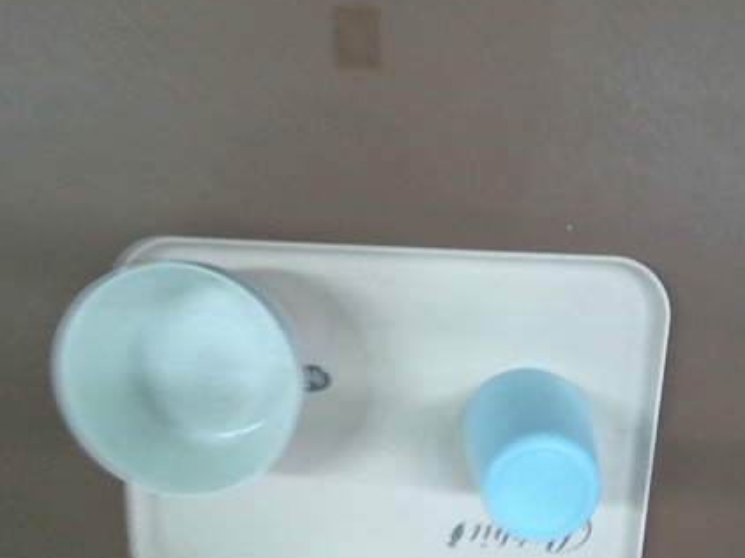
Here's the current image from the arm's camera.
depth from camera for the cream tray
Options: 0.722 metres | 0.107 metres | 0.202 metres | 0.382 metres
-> 0.382 metres
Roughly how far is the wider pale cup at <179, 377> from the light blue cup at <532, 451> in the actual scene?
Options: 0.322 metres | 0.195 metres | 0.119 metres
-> 0.195 metres
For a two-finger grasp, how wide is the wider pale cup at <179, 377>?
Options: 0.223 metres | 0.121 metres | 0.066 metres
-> 0.121 metres
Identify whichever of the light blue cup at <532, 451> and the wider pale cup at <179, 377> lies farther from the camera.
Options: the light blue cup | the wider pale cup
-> the wider pale cup
